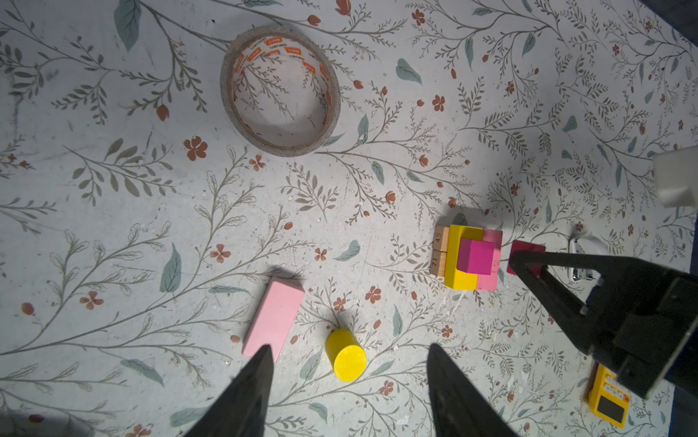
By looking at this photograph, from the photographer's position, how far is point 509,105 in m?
0.296

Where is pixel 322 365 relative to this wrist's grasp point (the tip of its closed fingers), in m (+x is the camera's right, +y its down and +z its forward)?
(-0.025, 0.080, 0.141)

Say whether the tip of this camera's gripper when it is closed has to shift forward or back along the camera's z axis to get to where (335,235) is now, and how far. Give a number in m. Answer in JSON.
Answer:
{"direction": "forward", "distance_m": 0.138}

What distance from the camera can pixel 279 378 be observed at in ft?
0.729

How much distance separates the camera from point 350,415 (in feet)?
0.810

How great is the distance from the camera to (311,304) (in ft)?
0.749

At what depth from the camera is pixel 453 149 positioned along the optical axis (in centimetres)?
27.2

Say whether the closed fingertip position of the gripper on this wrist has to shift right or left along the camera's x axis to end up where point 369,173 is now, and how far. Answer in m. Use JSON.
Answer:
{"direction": "right", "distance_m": 0.021}

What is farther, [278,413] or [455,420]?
[278,413]

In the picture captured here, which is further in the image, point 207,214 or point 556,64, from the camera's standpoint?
point 556,64

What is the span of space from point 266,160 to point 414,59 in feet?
0.585

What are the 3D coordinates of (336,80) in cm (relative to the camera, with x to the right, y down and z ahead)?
(-1.0, -10.6, 20.1)

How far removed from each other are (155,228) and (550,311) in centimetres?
30.8

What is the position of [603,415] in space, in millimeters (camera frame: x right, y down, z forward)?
(375, 270, 361)

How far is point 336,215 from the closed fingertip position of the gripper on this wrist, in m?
0.149

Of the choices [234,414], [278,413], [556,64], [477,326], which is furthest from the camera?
[556,64]

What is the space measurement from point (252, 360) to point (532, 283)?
0.725 feet

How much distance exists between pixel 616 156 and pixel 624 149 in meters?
0.023

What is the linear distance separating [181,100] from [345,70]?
13.9 cm

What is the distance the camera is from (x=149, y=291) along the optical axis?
186 mm

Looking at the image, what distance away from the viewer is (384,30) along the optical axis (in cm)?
23.9

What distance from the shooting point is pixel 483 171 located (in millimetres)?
288

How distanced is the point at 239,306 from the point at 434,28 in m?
0.318

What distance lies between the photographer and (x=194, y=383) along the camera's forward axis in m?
0.199

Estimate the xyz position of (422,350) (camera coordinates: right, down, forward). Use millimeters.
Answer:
(80, 135, 271)

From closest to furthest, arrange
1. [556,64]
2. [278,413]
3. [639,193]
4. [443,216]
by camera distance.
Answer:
[278,413] < [443,216] < [556,64] < [639,193]

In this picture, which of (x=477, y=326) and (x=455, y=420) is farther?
(x=477, y=326)
